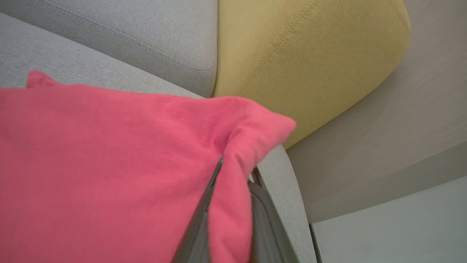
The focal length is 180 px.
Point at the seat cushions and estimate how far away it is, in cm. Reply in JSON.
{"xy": [146, 32], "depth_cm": 37.5}
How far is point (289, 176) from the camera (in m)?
0.373
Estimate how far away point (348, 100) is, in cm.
43.6
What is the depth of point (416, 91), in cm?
37.4
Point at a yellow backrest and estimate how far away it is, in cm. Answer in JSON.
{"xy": [298, 54], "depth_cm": 33.9}
